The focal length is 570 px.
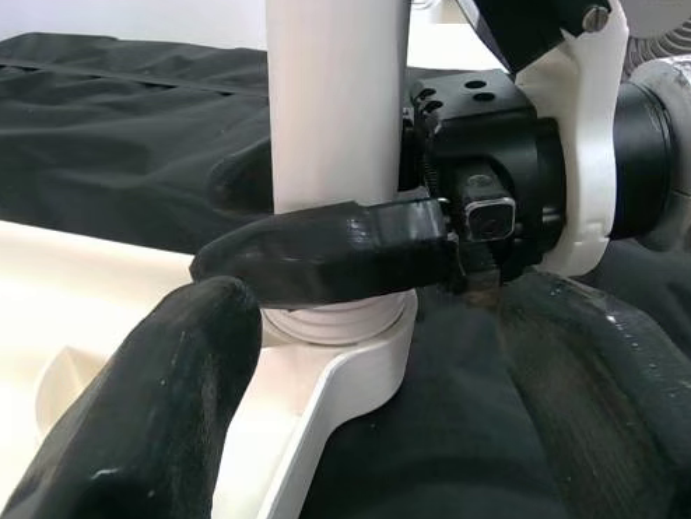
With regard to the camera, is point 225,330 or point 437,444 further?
point 437,444

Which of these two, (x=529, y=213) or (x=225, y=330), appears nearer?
(x=225, y=330)

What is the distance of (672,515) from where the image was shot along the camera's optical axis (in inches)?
2.23

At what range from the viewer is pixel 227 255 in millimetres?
141

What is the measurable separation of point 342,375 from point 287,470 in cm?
3.7

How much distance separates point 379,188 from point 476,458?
0.101 metres

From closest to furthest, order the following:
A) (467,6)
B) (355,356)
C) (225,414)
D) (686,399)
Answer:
1. (686,399)
2. (225,414)
3. (467,6)
4. (355,356)

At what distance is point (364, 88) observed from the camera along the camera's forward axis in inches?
5.66

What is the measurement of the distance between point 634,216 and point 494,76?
56 mm

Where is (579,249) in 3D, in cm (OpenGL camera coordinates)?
(6.2, 0.2, -15.3)

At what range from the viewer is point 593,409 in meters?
0.069

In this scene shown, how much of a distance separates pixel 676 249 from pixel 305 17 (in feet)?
0.409

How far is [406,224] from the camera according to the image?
0.451 ft

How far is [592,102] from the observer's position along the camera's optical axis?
0.140 meters

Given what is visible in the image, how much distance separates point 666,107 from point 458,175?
65 mm

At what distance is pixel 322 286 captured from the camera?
0.136 m

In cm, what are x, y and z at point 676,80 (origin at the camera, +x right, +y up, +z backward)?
(8.9, 4.8, -15.6)

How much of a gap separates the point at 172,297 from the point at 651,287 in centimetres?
25.0

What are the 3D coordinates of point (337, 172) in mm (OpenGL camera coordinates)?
(-2, 23, -151)

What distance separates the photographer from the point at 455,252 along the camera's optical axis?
0.460ft

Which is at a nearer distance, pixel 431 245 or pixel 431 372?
pixel 431 245

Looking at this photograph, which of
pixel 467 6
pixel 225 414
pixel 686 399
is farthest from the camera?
pixel 467 6

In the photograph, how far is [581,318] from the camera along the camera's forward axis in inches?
2.95
